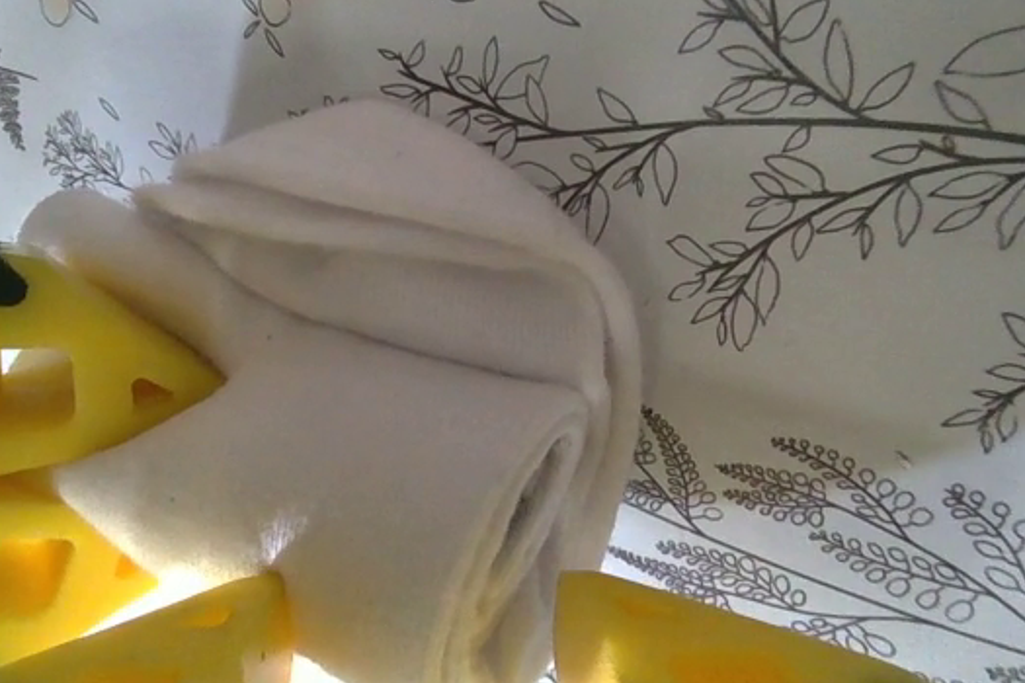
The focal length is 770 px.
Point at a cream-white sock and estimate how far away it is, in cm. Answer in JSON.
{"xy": [369, 418], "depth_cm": 9.0}
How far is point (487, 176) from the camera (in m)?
0.095
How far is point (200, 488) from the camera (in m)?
0.090
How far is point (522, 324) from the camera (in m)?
0.091
